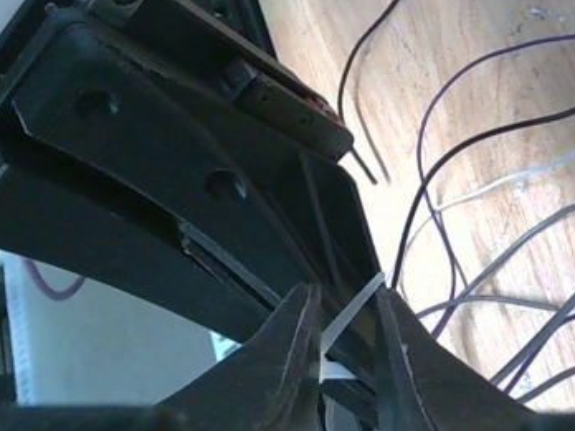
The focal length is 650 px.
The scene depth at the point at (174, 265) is 15.8 centimetres.
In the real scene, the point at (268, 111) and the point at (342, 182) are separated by 3.7 centimetres, point to point.
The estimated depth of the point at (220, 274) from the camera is 16.1 centimetres.
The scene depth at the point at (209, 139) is 14.7 centimetres.
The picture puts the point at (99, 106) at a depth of 13.8 centimetres.
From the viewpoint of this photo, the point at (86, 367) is 60.8 centimetres away.
